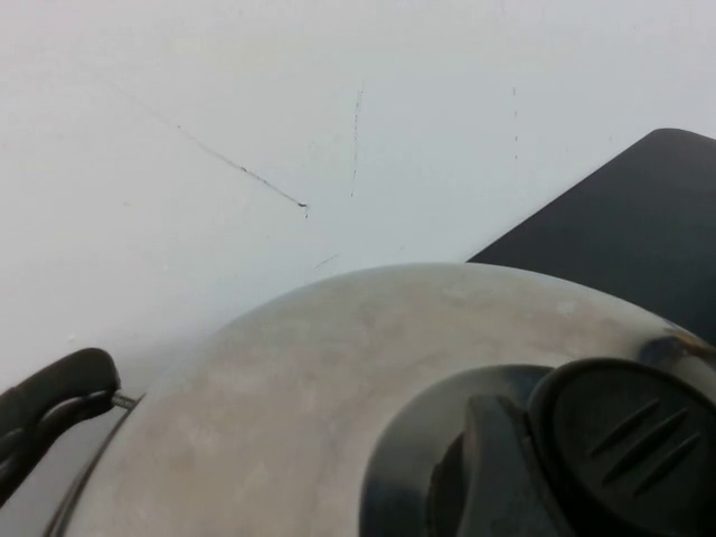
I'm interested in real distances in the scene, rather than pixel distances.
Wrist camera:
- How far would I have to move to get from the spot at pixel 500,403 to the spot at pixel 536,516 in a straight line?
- 3.2 centimetres
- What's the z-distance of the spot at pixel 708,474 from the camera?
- 10.6 centimetres
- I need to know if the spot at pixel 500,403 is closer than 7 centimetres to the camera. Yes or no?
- no
